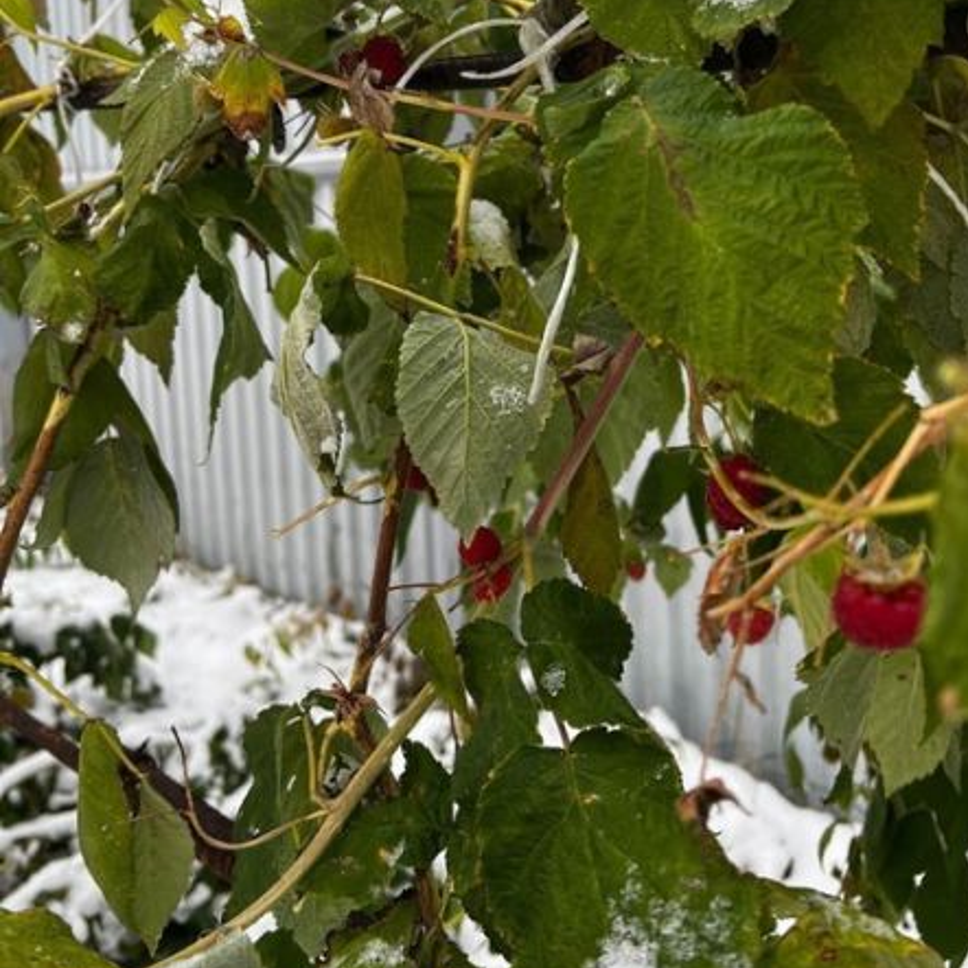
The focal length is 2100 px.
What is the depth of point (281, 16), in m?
0.69
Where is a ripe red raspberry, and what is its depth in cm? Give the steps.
Pixel: (879, 612)
Opposite edges: (833, 605), (920, 618)
Span in pixels = √((920 − 833)² + (618 − 605)²) = 88 px
Real span ≈ 1.8 cm
Depth = focal length × real span ÷ span in pixels = 2100 × 1.8 ÷ 88 = 43.0 cm
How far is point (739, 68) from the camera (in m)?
0.62
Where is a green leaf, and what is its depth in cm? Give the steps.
Pixel: (723, 235)
Opposite edges: (627, 99), (828, 410)
Span in pixels = √((828 − 627)² + (410 − 99)²) = 370 px
Real span ≈ 9.0 cm
Depth = focal length × real span ÷ span in pixels = 2100 × 9.0 ÷ 370 = 51.1 cm
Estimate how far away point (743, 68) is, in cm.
62.3
